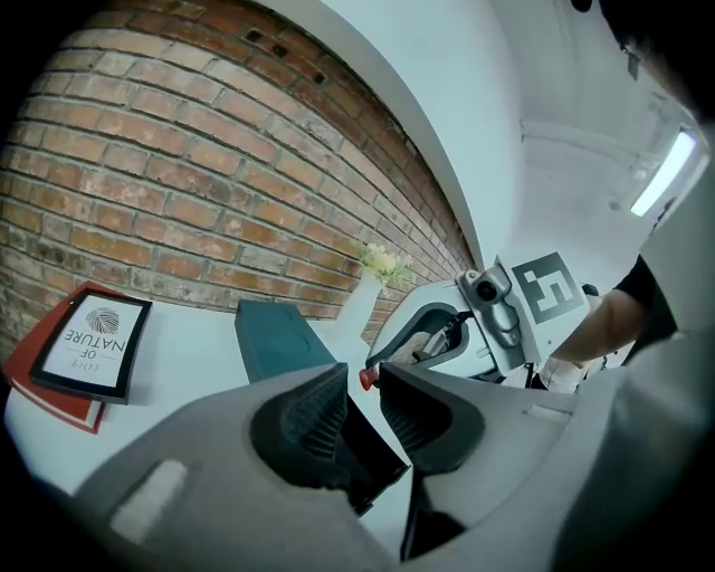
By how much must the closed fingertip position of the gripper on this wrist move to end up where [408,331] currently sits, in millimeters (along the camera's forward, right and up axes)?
(32, 35, 11)

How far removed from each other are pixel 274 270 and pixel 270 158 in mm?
271

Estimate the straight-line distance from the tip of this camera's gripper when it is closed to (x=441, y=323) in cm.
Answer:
10.0

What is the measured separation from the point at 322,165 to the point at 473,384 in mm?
480

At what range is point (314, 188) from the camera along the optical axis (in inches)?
15.14

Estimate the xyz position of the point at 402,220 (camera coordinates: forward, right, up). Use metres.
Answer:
(0.629, 0.171, 0.243)

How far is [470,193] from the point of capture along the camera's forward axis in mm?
597

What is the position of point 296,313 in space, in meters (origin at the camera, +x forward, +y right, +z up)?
(0.417, -0.161, -0.080)

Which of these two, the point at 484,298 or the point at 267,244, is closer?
the point at 484,298

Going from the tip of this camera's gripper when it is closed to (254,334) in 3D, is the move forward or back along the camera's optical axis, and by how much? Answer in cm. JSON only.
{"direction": "forward", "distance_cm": 16.3}

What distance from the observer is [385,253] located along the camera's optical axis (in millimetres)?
464

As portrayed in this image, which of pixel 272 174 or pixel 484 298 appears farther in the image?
pixel 272 174

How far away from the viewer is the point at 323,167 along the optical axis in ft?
1.219

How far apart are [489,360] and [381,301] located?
660 mm

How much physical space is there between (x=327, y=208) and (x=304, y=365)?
0.383 meters

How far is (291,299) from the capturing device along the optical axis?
1.581 ft

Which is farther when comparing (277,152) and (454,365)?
(277,152)

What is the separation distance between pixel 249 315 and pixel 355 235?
37.6 cm

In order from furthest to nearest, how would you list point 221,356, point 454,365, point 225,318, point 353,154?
point 353,154
point 225,318
point 221,356
point 454,365

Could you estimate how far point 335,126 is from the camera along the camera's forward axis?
0.334 metres

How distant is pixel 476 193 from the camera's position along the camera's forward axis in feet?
2.047

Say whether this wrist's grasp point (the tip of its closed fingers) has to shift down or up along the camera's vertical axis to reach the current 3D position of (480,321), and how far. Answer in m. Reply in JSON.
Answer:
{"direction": "up", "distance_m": 0.019}

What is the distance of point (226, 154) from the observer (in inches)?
9.30

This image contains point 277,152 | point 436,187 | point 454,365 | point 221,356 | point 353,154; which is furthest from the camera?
point 436,187

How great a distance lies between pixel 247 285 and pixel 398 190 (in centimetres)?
56.3

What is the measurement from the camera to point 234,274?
351 mm

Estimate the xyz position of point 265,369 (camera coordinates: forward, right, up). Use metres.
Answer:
(0.220, -0.142, -0.131)
